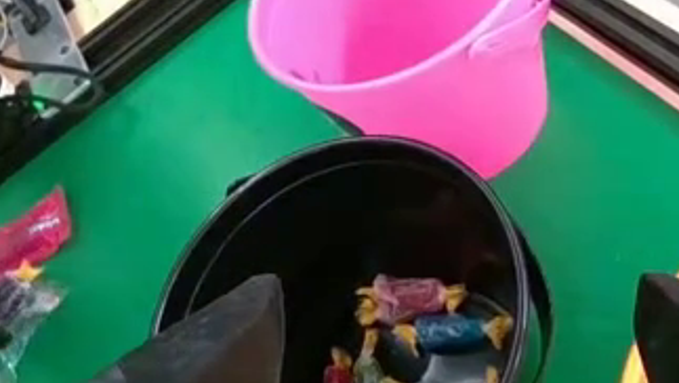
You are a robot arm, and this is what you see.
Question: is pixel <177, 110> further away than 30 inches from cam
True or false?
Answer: False

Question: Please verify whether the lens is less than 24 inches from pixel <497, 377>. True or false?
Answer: True

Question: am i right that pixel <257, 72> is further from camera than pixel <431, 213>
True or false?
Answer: True

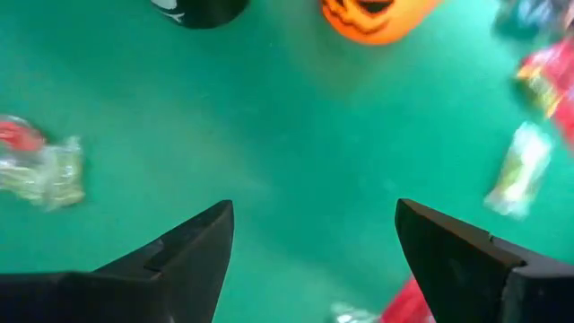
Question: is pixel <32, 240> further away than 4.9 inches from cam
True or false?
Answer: True

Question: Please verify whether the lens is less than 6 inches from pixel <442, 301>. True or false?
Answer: True

